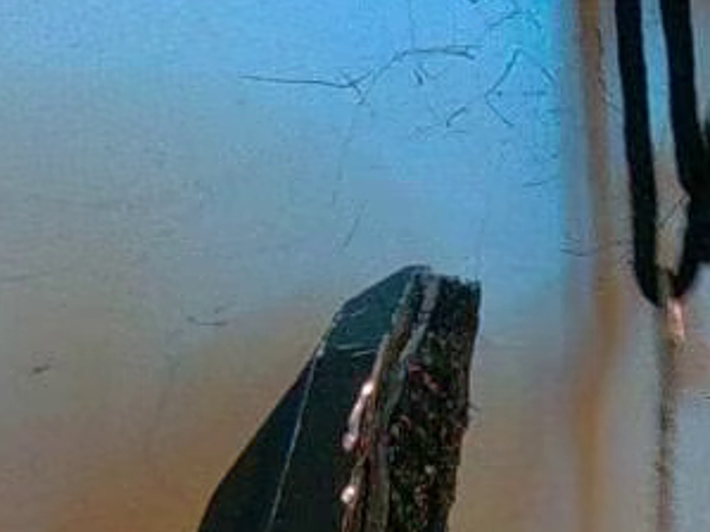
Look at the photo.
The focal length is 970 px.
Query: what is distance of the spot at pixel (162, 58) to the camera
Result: About 12.1 cm.
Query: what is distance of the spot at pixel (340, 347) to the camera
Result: About 8.8 cm.
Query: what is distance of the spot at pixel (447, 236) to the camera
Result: About 13.0 cm.
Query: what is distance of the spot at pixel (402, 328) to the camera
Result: About 9.0 cm.
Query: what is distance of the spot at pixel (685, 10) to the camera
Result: About 12.5 cm.
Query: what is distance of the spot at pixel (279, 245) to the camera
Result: About 12.8 cm.
